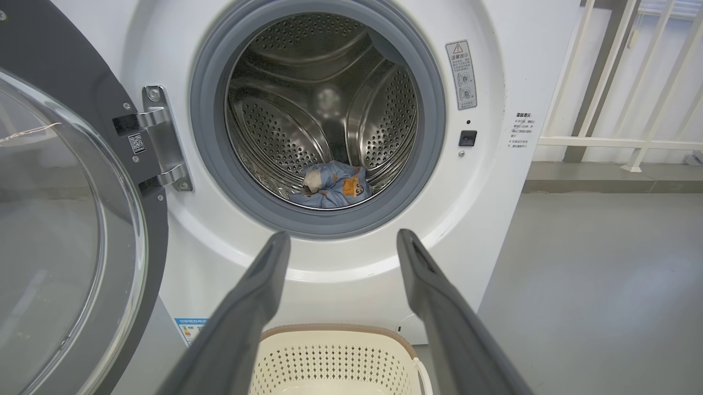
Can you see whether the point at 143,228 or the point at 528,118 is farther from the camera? The point at 528,118
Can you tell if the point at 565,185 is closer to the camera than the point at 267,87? No
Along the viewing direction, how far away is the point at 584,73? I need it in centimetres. Roughly 120.6 centimetres
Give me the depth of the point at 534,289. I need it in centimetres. Roughly 71.6 centimetres
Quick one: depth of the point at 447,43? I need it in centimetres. Roughly 31.6 centimetres
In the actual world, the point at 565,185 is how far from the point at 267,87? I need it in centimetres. Roughly 137.2 centimetres
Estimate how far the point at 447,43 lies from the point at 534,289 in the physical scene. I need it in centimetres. Roughly 71.2 centimetres
